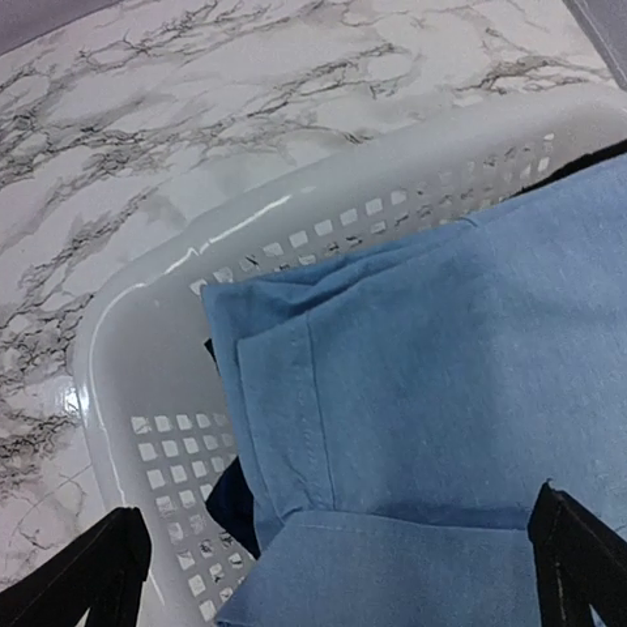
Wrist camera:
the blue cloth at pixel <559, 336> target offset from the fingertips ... right 79 millimetres, then up 19 millimetres, then forward 59 millimetres
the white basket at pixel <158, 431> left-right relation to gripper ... left
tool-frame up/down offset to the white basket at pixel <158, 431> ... down 23 millimetres
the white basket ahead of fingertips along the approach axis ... 61 millimetres
